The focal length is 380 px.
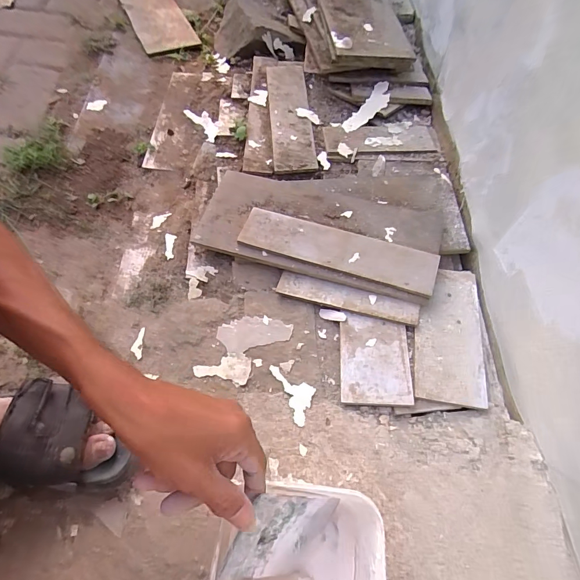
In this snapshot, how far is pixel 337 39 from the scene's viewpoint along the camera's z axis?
681mm

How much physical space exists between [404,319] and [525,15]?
1.388 ft

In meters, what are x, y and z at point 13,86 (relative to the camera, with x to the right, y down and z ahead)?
(-0.556, -0.410, 0.755)

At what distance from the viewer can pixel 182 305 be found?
54.4 cm

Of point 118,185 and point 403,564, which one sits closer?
point 403,564

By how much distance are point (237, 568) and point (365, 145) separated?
24.57 inches

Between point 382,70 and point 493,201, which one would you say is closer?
point 493,201

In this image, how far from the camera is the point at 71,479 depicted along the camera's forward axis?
38.4 cm

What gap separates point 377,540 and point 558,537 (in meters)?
0.212

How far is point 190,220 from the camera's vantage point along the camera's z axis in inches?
24.25

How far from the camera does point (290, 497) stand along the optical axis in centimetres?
32.1

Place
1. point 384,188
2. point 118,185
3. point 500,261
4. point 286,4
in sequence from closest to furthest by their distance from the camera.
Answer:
1. point 500,261
2. point 384,188
3. point 118,185
4. point 286,4

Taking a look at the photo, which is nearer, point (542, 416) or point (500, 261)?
point (542, 416)

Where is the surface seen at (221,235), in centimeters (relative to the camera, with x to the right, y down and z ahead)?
(-10.4, -8.3, 56.5)

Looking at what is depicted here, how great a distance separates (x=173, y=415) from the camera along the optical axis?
0.257 m

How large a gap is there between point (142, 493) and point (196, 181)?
48.4 cm

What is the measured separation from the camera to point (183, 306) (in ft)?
1.780

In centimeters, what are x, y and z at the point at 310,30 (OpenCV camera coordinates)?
(4.3, -54.6, 79.0)

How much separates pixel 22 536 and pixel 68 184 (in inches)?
20.77

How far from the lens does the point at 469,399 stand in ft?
1.469

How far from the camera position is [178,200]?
646 millimetres

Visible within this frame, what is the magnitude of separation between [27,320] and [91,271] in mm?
346

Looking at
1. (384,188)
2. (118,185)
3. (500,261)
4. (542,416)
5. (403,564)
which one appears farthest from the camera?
(118,185)
